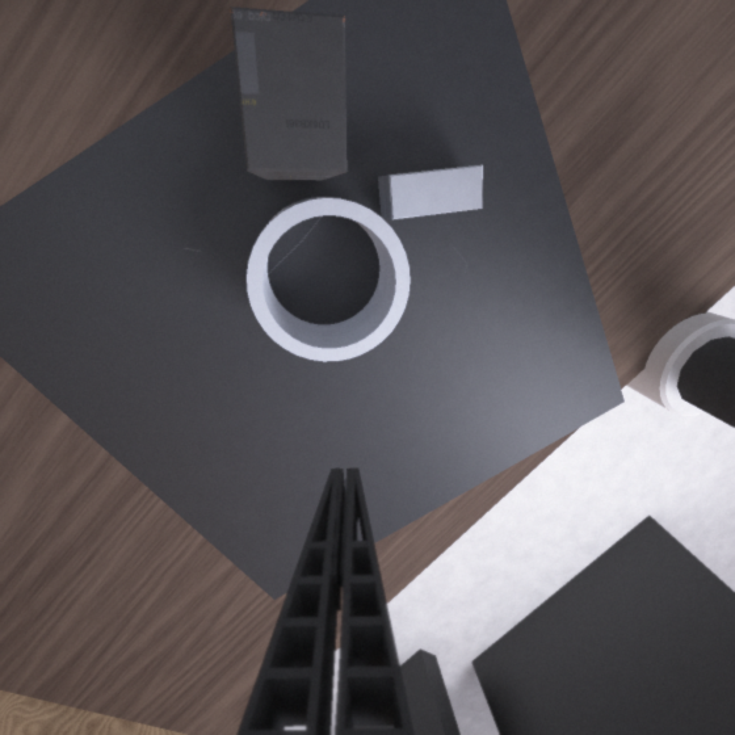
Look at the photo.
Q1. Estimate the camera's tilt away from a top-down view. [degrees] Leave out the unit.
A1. 26

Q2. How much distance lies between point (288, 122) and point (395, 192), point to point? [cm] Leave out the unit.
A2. 11.0

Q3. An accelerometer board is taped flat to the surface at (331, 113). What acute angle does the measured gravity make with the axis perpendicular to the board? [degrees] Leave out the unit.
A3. 0

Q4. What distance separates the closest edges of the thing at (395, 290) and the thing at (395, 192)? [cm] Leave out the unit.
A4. 0.5

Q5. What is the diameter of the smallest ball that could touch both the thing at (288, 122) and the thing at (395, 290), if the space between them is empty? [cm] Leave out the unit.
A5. 0.9

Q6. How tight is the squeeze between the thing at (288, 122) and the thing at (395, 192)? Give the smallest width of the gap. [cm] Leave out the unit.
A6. 3.5

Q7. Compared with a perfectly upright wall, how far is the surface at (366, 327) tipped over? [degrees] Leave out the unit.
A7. 1

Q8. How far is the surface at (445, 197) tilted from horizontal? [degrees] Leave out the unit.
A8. 0

